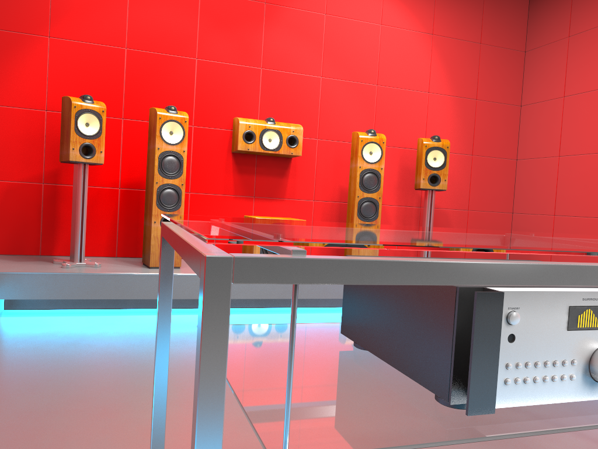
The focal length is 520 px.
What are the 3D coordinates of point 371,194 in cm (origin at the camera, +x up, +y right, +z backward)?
(22, 53, -380)

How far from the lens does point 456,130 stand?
462cm

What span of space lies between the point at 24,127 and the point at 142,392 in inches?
96.0

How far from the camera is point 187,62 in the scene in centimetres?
384

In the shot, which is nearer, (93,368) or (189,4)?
(93,368)

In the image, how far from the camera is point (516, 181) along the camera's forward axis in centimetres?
484

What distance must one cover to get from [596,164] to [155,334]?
11.5ft

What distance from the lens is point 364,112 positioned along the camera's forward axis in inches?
170

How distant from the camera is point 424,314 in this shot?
679mm

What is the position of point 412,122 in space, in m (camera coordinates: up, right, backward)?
(0.88, 0.98, -4.47)

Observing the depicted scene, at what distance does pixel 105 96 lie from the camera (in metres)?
3.67

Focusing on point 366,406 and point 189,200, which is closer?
point 366,406

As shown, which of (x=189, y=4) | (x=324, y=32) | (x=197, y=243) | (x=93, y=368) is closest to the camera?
(x=197, y=243)

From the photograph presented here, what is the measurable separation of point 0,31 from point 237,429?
126 inches

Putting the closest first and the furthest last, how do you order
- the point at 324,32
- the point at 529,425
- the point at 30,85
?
the point at 529,425 < the point at 30,85 < the point at 324,32

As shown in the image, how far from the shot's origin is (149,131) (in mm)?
3430

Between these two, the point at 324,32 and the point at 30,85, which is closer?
the point at 30,85

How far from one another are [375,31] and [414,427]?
419 cm

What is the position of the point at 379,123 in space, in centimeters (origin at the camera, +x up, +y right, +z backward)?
(85, 68, -437)

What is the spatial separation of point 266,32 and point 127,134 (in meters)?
1.33

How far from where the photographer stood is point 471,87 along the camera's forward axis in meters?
4.65

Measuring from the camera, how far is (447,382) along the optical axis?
24.7 inches

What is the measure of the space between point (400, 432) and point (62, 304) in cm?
298
